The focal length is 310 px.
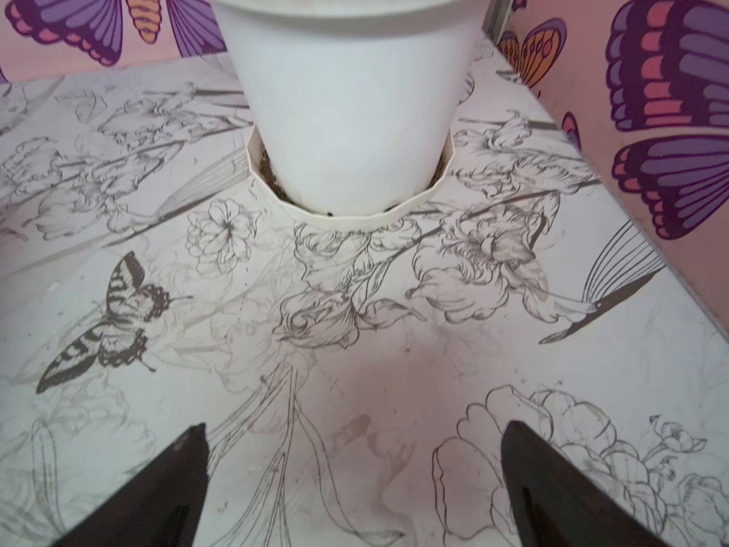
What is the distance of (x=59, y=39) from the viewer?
32.2cm

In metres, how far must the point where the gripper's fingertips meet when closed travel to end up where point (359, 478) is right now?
0.078

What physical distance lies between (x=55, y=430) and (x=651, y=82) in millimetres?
457

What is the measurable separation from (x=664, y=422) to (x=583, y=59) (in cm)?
29.2

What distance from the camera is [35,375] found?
6.83 inches

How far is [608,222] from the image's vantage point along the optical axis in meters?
0.237

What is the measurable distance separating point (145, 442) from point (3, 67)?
0.444 metres

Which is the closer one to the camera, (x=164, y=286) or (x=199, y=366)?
(x=199, y=366)

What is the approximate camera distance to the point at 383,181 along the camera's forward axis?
0.193 metres

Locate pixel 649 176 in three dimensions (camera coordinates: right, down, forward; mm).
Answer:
(236, -76, 261)

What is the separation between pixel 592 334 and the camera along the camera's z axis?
0.196 meters

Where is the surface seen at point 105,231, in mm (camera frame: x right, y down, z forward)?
(-195, -29, 224)

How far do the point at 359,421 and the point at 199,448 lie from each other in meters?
0.096

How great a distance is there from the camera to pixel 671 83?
23.5cm

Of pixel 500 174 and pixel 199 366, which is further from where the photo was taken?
pixel 500 174

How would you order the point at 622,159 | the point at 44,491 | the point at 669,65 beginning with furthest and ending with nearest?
the point at 622,159 > the point at 669,65 > the point at 44,491

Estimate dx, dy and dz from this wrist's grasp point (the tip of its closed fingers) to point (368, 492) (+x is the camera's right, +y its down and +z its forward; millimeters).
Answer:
(4, 52, 59)

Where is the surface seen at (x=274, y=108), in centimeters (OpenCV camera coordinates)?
(-4.7, -8.0, 15.7)

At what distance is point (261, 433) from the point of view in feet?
0.542

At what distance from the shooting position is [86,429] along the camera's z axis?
0.531 ft

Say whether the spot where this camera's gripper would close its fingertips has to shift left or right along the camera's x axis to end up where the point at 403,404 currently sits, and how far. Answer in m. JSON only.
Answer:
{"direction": "right", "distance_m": 0.024}

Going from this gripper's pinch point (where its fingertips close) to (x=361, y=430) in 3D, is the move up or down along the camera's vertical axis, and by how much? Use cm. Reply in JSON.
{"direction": "down", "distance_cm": 3.0}

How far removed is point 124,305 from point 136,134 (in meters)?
0.172

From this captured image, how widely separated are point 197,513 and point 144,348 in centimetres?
13.0

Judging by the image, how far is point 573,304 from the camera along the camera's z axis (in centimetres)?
20.5

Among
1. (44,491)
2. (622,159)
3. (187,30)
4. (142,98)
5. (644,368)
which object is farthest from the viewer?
(187,30)

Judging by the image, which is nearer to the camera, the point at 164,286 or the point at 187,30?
the point at 164,286
